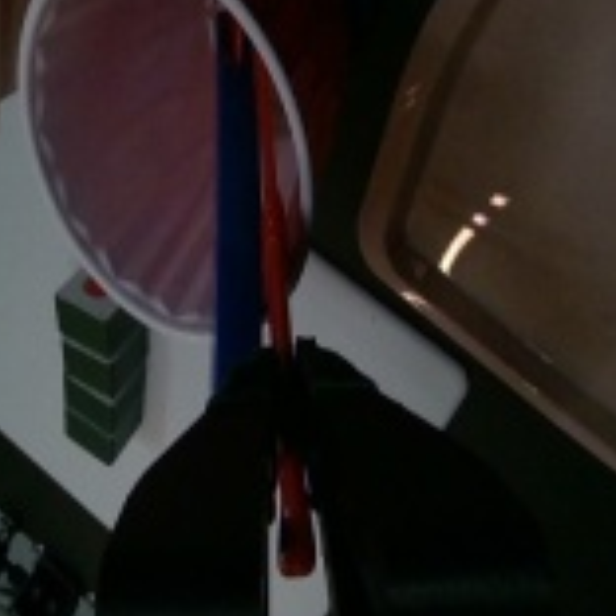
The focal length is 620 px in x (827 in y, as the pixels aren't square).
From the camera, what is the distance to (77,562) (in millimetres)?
537

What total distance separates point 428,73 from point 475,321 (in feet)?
0.29

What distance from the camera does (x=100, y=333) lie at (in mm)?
333

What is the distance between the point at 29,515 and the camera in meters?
0.54

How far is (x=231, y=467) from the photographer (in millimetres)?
90

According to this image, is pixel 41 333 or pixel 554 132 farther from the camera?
pixel 41 333

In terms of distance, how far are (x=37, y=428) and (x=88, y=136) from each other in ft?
1.05

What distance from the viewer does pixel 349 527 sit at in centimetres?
8.9

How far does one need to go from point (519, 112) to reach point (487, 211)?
0.112ft

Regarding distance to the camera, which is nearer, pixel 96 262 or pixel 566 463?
pixel 96 262

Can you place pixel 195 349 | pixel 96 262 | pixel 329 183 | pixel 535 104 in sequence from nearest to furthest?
pixel 96 262
pixel 535 104
pixel 329 183
pixel 195 349

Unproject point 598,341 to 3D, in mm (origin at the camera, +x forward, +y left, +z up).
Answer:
(273, -123, -11)

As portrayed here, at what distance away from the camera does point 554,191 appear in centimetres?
25.5

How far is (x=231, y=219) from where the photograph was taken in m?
0.16

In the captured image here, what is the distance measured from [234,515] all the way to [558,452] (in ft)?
0.84

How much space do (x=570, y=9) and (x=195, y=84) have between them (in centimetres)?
13.9

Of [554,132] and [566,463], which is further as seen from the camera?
[566,463]

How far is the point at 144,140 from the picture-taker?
22.6cm

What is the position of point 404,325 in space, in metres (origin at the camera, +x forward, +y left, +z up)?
(0.306, -0.046, -0.006)

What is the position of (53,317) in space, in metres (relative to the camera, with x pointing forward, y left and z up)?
(0.411, 0.175, -0.005)

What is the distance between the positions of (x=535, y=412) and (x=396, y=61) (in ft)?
0.45

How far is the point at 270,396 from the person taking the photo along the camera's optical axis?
113 millimetres

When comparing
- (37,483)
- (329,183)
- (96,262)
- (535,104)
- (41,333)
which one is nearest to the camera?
(96,262)
